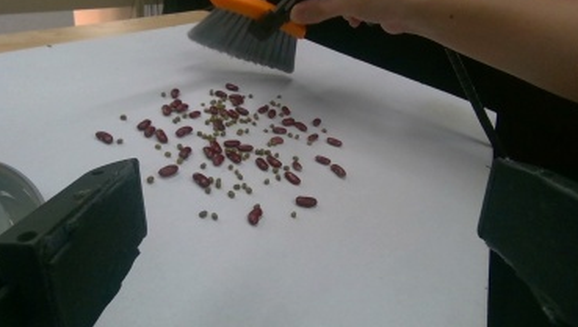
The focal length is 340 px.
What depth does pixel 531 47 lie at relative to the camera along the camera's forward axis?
32.0 cm

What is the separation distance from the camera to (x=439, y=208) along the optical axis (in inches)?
11.93

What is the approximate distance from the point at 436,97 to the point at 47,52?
540 mm

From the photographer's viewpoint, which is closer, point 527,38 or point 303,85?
point 527,38

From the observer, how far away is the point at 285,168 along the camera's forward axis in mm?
295

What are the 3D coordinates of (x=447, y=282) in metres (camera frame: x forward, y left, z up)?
(0.236, -0.108, -0.081)

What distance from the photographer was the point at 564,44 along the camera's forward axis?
30.8cm

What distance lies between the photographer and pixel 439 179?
1.130 ft

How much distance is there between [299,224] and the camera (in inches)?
9.68

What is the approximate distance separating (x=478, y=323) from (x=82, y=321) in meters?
0.230

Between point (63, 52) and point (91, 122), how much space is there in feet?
0.522

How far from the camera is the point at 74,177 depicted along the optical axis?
228 millimetres

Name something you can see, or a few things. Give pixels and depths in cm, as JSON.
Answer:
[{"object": "orange-handled brush", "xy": [246, 30], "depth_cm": 40.1}]

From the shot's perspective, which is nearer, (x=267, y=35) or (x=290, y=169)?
(x=290, y=169)

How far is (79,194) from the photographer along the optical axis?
0.229 ft

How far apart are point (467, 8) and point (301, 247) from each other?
0.278 metres

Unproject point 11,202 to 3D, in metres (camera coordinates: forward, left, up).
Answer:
(0.188, 0.160, -0.023)

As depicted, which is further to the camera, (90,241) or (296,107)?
(296,107)
